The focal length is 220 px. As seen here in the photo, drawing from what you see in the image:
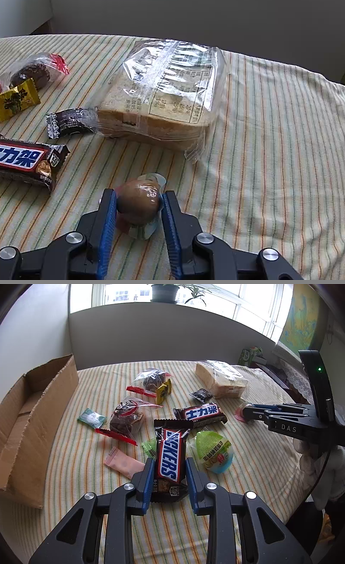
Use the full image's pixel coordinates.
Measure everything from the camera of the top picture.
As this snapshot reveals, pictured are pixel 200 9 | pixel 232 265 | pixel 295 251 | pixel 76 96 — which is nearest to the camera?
pixel 232 265

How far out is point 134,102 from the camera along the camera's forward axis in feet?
0.445

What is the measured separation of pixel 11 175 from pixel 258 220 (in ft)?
0.565

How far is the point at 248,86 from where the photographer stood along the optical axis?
21.9 centimetres

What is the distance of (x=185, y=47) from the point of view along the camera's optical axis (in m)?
0.184

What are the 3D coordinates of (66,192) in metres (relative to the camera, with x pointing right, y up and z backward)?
(-0.070, -0.036, -0.133)

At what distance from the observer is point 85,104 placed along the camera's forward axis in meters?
0.182

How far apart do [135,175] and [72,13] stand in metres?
0.738

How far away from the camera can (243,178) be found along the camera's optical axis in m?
0.155

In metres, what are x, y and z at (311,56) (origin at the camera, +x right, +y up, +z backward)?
(0.484, 0.277, -0.602)

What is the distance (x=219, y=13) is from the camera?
1.879ft

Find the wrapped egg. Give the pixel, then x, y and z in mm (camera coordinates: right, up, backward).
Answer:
[139,204], at (-17, -34, -111)

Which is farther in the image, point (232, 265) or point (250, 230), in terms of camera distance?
point (250, 230)

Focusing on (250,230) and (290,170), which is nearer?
(250,230)

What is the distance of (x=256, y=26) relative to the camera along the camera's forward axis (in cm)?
57.8

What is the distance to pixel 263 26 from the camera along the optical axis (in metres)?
0.572

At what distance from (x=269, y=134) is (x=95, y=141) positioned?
14.7 centimetres

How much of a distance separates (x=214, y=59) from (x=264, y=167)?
0.310 ft
